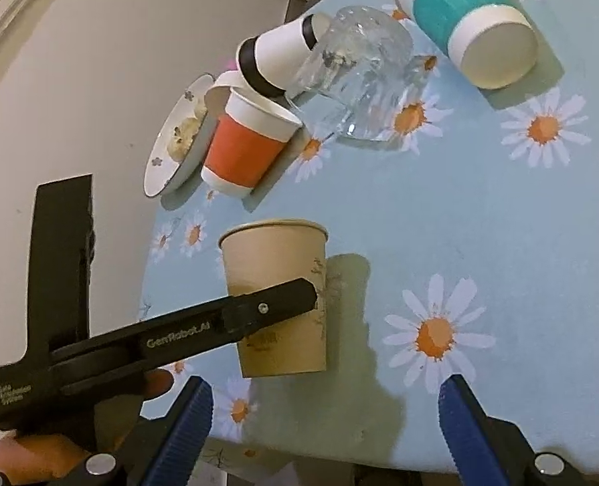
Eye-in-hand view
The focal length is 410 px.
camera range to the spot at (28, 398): 13.7 cm.
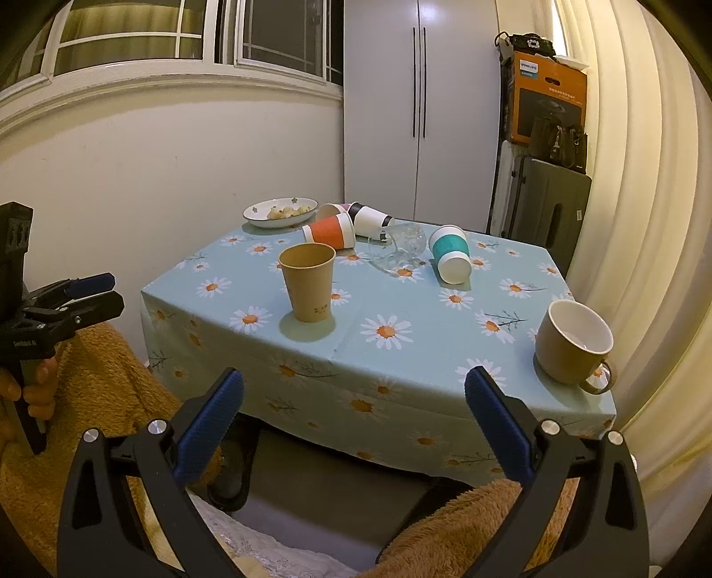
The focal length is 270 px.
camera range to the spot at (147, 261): 66.3 cm.
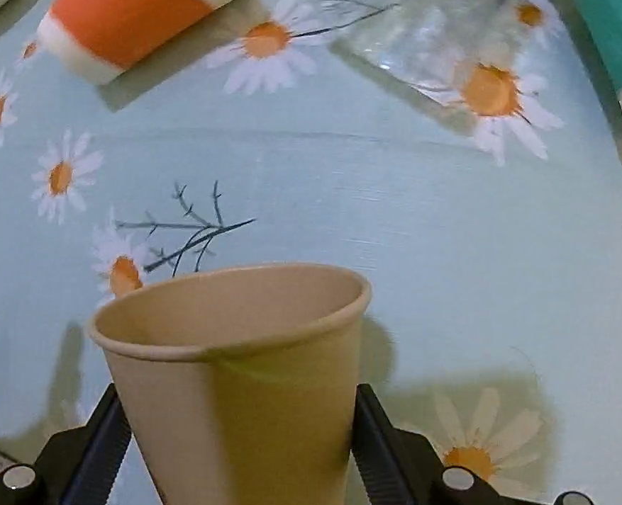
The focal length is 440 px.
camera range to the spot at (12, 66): 23.9 cm.
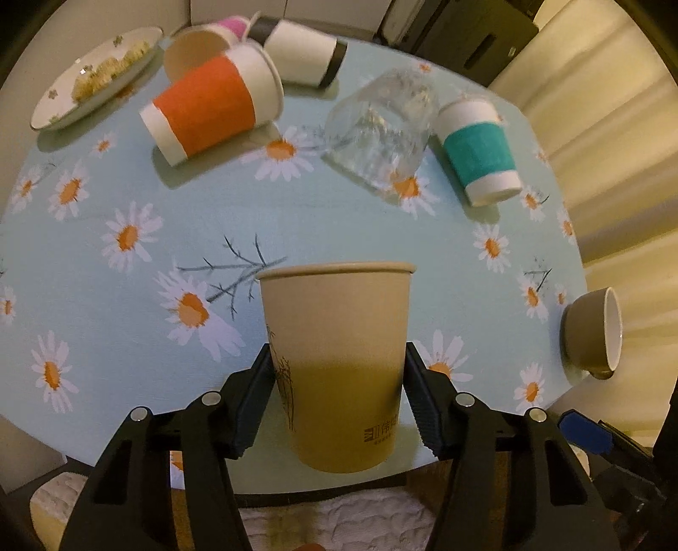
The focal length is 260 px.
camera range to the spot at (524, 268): 23.1 cm.
